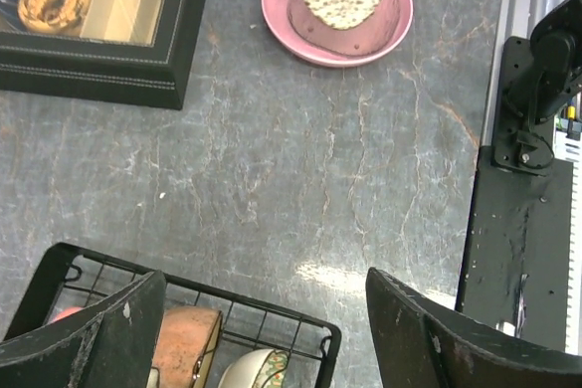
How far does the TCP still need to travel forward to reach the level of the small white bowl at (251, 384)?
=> 0.9 in.
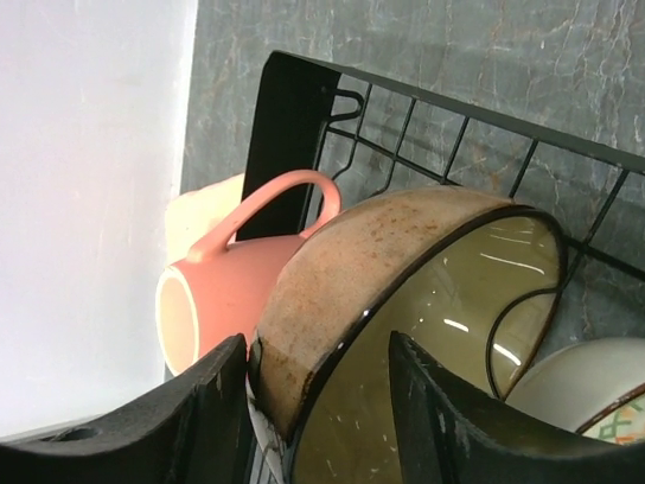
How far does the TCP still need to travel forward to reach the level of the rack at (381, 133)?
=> 6.4 in.
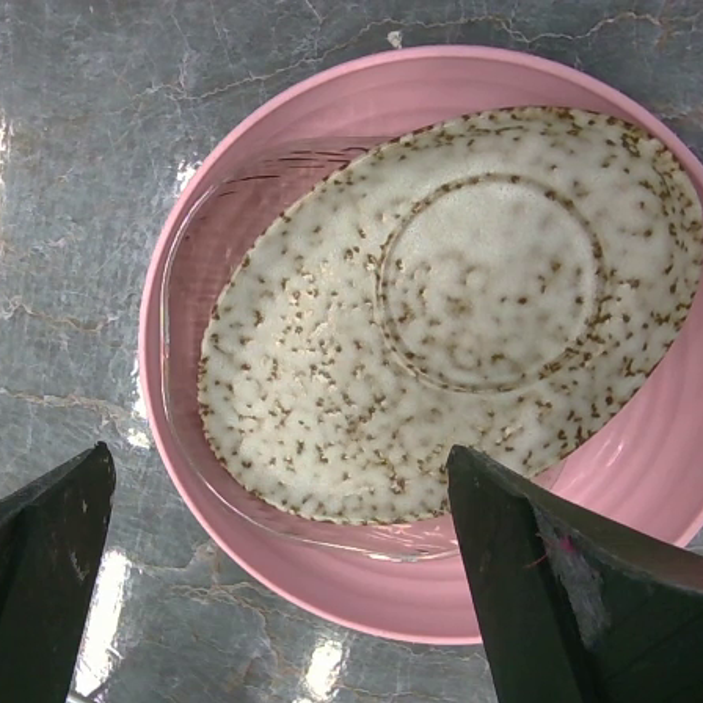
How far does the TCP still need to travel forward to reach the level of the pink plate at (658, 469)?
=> 1.1 in.
